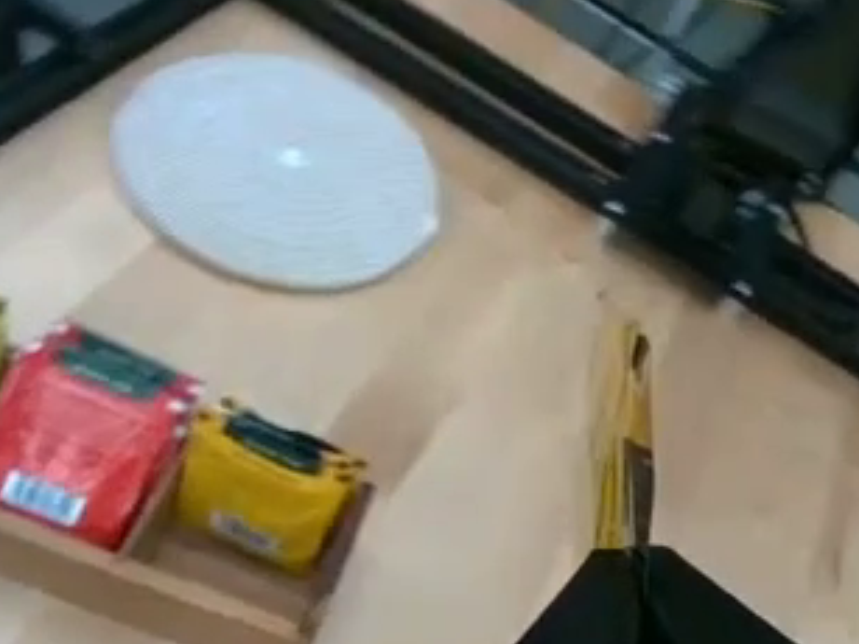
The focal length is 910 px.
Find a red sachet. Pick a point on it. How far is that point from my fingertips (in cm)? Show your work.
Where the fingertips would meet: at (604, 592), depth ≈ 11.0 cm
Red sachet: at (85, 421), depth ≈ 36.6 cm
Ahead = object depth - fingertip depth = 36.6 - 11.0 = 25.6 cm
Right of the fingertips ≈ -18.7 cm
Down from the fingertips ≈ -2.4 cm
Straight-line distance = sqrt(ahead^2 + right^2 + down^2) = sqrt(25.6^2 + (-18.7)^2 + (-2.4)^2) = 31.8 cm
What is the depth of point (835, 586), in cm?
54.4
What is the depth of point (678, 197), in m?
0.637
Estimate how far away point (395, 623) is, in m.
0.432
